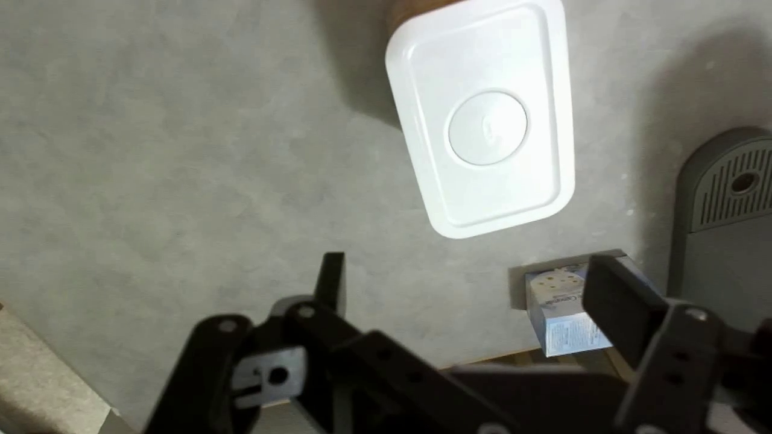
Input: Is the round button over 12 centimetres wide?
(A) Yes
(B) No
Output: B
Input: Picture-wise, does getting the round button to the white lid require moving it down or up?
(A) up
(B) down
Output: A
